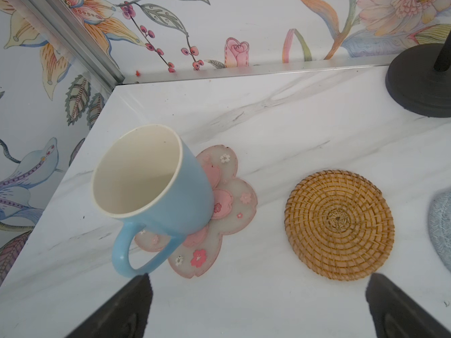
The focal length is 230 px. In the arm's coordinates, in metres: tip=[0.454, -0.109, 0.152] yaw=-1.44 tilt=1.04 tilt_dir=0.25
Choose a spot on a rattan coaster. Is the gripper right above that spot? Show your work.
Rattan coaster: at (338, 224)
Where the gripper would land: (286, 303)
Error right in the picture ≈ 0.058 m
Error up in the picture ≈ 0.065 m
Picture right, in the arm's axes = (cos(yaw), sin(yaw)) = (cos(-1.44), sin(-1.44)) = (0.130, -0.991)
Picture up, in the arm's axes = (-sin(yaw), cos(yaw)) = (0.991, 0.130)
Move = error right × picture right + error up × picture up = 0.058 × (0.130, -0.991) + 0.065 × (0.991, 0.130) = (0.072, -0.049) m
Goal = tip + move = (0.454, -0.109) + (0.072, -0.049) = (0.526, -0.158) m
Length of the move = √(0.072² + (-0.049)²) = 0.087 m
Lined up (within 0.02 m)? 0.087 ≥ 0.02, so no
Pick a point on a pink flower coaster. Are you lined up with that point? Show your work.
Pink flower coaster: at (230, 186)
Where the gripper would land: (286, 303)
Error right in the picture ≈ -0.062 m
Error up in the picture ≈ 0.118 m
Picture right, in the arm's axes = (cos(yaw), sin(yaw)) = (cos(-1.44), sin(-1.44)) = (0.130, -0.991)
Picture up, in the arm's axes = (-sin(yaw), cos(yaw)) = (0.991, 0.130)
Move = error right × picture right + error up × picture up = -0.062 × (0.130, -0.991) + 0.118 × (0.991, 0.130) = (0.109, 0.077) m
Goal = tip + move = (0.454, -0.109) + (0.109, 0.077) = (0.563, -0.032) m
Length of the move = √(0.109² + 0.077²) = 0.133 m
Lined up (within 0.02 m)? 0.133 ≥ 0.02, so no
